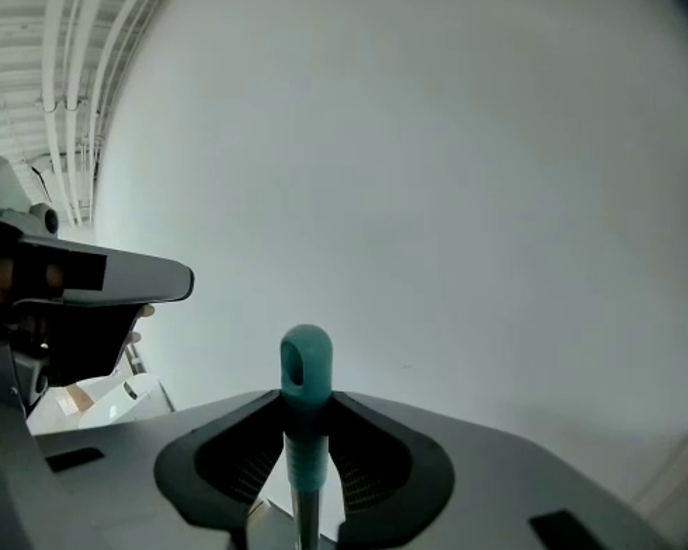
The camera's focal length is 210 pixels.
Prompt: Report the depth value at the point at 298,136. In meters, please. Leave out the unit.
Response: 0.231

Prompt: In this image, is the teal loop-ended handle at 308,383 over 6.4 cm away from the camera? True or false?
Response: True.

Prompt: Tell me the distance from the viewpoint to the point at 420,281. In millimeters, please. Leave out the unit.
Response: 208

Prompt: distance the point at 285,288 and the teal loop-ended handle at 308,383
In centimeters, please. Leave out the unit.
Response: 21.3

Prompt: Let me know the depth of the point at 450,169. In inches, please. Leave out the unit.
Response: 6.9

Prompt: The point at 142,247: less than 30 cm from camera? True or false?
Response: False.

